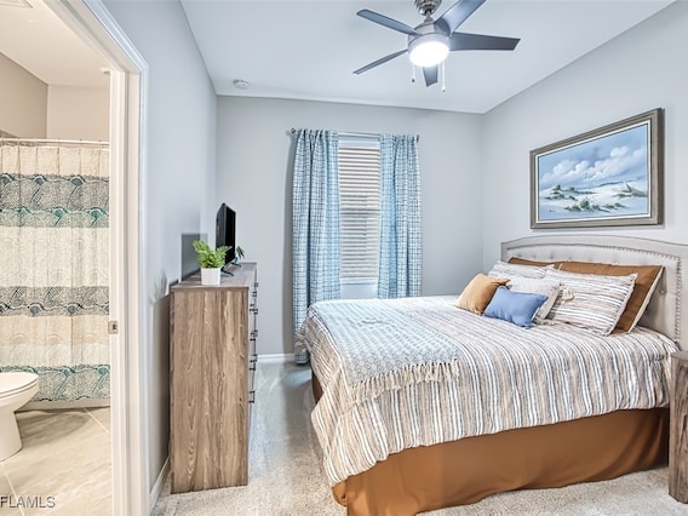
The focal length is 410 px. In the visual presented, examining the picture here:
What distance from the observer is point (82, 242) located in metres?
3.11

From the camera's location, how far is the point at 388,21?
7.42ft

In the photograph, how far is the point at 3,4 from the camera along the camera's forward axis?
7.72ft

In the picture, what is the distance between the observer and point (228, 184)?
4.27 meters

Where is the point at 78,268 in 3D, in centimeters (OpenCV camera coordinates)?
(-197, 8, 310)

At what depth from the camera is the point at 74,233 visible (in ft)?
10.1

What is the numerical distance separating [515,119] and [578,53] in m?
0.96

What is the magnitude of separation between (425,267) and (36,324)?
3562 mm

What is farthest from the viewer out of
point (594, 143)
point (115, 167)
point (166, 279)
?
point (594, 143)

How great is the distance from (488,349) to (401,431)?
64cm

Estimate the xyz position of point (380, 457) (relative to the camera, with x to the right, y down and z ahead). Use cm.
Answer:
(16, 88, 180)

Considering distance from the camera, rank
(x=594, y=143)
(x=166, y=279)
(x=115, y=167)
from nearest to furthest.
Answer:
(x=115, y=167), (x=166, y=279), (x=594, y=143)

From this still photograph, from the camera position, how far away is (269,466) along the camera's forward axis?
2379mm

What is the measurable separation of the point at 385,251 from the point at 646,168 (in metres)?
2.41

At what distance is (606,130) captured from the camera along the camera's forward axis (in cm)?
299

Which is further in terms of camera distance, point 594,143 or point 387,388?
point 594,143

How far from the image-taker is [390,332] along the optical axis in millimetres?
2349

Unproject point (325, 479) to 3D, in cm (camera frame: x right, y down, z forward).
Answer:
(-10, 121, 224)

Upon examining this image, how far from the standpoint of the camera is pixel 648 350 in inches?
89.4

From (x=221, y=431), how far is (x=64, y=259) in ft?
6.25

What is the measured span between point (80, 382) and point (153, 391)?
1494 millimetres

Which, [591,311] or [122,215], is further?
[591,311]

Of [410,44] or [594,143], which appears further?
[594,143]
